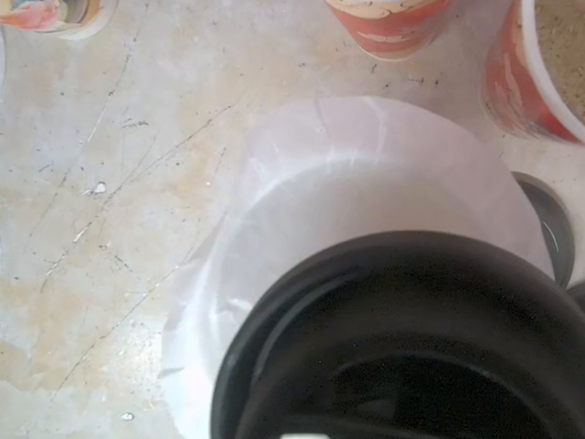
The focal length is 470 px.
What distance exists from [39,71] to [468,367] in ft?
1.10

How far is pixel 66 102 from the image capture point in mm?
337

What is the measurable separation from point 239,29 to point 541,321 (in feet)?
0.89

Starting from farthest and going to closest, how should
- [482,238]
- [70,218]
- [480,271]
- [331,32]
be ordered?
[70,218] → [331,32] → [482,238] → [480,271]

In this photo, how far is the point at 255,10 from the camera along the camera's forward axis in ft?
1.00

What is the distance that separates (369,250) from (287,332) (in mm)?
22

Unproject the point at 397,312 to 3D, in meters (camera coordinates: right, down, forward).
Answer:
(0.020, 0.016, 0.085)

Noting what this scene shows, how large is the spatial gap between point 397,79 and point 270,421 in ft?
0.79

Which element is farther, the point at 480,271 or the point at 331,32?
the point at 331,32

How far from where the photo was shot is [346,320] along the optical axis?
0.09m

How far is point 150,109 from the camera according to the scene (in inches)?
12.84

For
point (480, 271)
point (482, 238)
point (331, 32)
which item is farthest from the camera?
point (331, 32)

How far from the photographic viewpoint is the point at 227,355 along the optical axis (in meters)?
0.11

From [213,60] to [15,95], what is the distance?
0.410ft

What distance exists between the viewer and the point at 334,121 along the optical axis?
0.434 ft

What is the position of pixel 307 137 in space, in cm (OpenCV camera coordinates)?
(0.6, -2.2, 13.5)

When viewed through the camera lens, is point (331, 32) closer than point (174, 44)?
Yes

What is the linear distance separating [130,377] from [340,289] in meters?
0.29

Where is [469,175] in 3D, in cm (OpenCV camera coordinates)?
(4.9, -1.1, 12.4)

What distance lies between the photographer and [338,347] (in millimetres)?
86

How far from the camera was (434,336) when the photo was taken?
80 mm

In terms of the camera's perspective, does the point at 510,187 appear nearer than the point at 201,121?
Yes

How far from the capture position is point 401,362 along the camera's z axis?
3.32 inches
